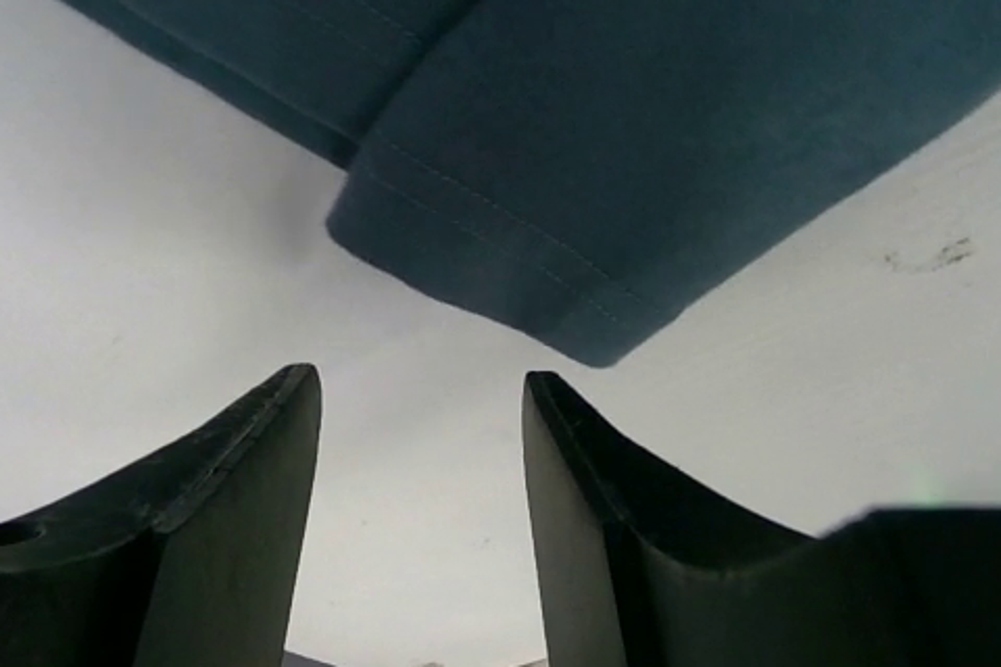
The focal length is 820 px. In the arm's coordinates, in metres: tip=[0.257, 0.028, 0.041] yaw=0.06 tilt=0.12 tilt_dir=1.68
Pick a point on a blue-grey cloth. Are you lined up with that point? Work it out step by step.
Blue-grey cloth: pixel (599, 28)
Spot straight below the gripper: (424, 286)
Offset right in the image ≈ 0.026 m
Offset up in the image ≈ 0.066 m
Image right, in the arm's axes = (cos(yaw), sin(yaw)) = (cos(0.06), sin(0.06)) = (0.998, 0.060)
Image up, in the arm's axes = (-sin(yaw), cos(yaw)) = (-0.060, 0.998)
Move = offset right × image right + offset up × image up = 0.026 × (0.998, 0.060) + 0.066 × (-0.060, 0.998) = (0.022, 0.067) m
Target = tip + move = (0.257, 0.028) + (0.022, 0.067) = (0.279, 0.095) m
Length of the move = √(0.022² + 0.067²) = 0.071 m
Lined up (within 0.02 m)? 0.071 ≥ 0.02, so no
